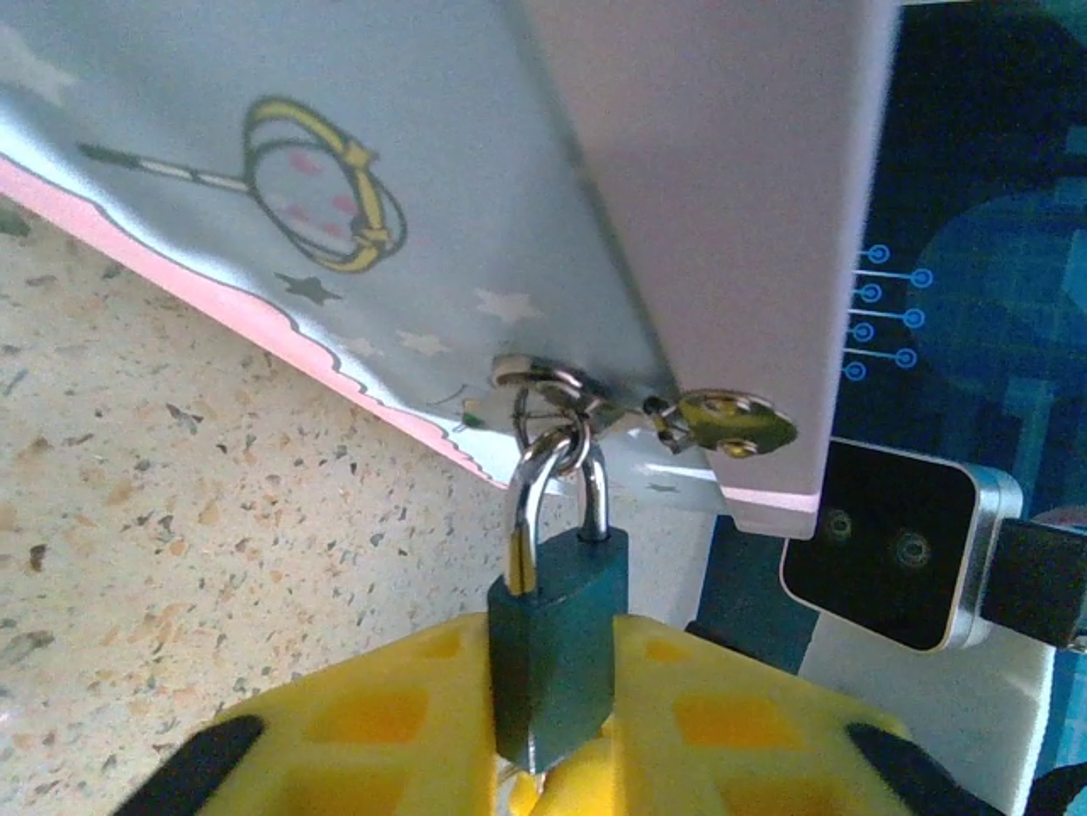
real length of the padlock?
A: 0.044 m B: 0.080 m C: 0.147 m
A
